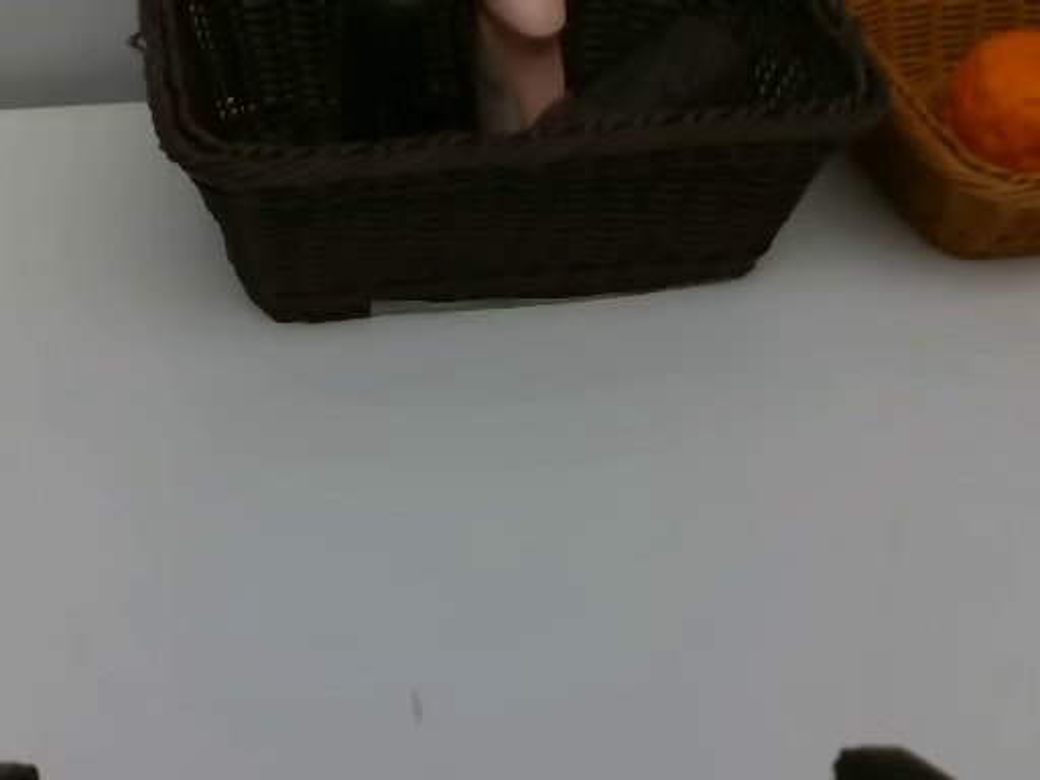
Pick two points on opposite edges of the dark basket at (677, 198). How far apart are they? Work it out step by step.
Actual size ≈ 26.1 cm
Opposite edges: (173, 160), (823, 160)
Size in the image = 823 − 173 = 650 px
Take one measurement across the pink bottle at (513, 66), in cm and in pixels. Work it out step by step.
Actual size ≈ 3.8 cm
Opposite edges: (478, 66), (561, 66)
Size in the image = 561 − 478 = 83 px
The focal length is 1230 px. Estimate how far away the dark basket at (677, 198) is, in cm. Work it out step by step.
Distance = focal length × actual size ÷ size in the image = 1230 × 26.1 ÷ 650 = 49.4 cm
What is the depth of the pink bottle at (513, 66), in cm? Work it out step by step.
Distance = focal length × actual size ÷ size in the image = 1230 × 3.8 ÷ 83 = 56.3 cm
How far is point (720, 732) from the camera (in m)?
0.424
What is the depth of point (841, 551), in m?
0.475
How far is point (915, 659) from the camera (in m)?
0.445
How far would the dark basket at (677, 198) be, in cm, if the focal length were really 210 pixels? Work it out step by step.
Distance = focal length × actual size ÷ size in the image = 210 × 26.1 ÷ 650 = 8.4 cm
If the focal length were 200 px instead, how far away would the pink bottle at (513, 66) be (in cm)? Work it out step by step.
Distance = focal length × actual size ÷ size in the image = 200 × 3.8 ÷ 83 = 9.2 cm
